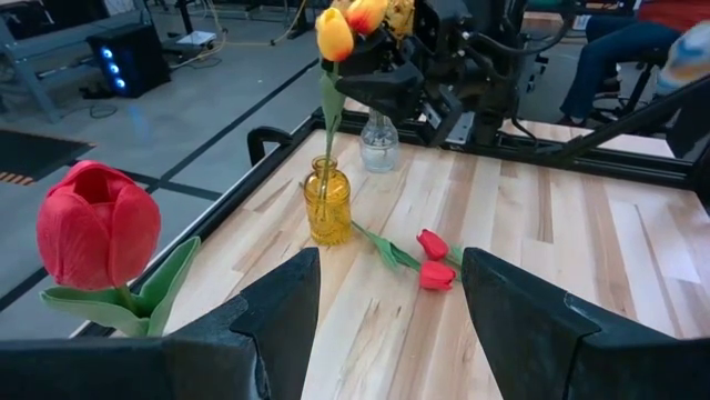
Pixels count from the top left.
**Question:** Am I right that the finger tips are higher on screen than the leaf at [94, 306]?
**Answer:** yes

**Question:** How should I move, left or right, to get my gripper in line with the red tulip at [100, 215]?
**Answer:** left

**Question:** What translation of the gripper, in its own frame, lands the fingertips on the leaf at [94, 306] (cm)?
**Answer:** 11.7 cm left, 3.3 cm down, 2.4 cm forward

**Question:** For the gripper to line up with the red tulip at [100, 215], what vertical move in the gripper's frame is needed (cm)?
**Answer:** 1.6 cm up

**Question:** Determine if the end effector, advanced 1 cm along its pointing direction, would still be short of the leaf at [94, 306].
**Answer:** yes

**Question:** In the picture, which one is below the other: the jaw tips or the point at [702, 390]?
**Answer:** the point at [702, 390]

